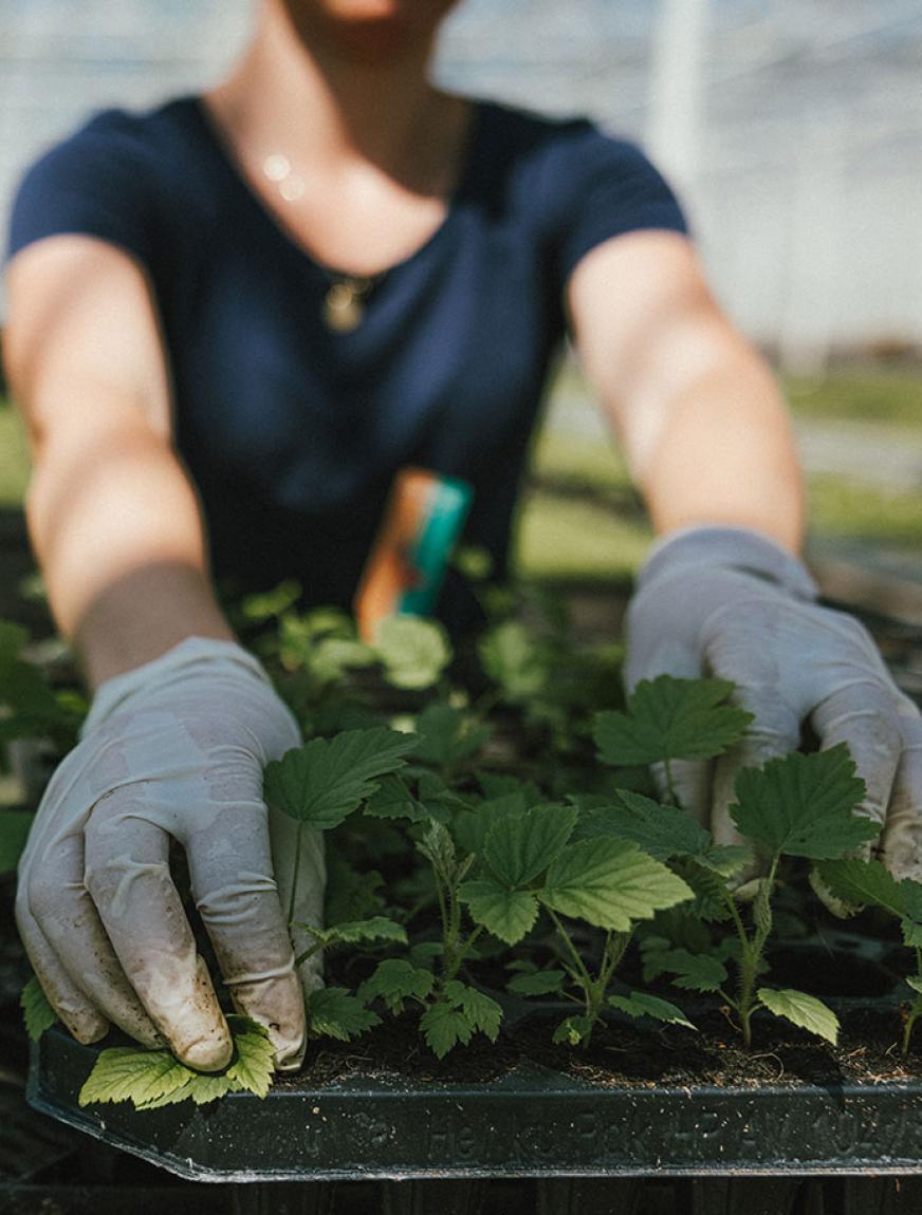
Depth of the gold necklace from the viewer? Report lengths in cm.
about 109.3cm
Width of the white gardening glove at pixel (122, 864) please. Report lengths in cm.
about 10.4cm
Estimate, in the real 3D scene, the distance from the green seedling at pixel (774, 834) to the white gardening glove at pixel (122, 864). Report lengths in cm.
about 22.7cm
From this vantage point, how far off is the green seedling at pixel (774, 834)? Report lengths in cm.
about 68.6cm
please estimate depth for the white gardening glove at pixel (122, 864)
Report lengths in cm.
about 66.9cm
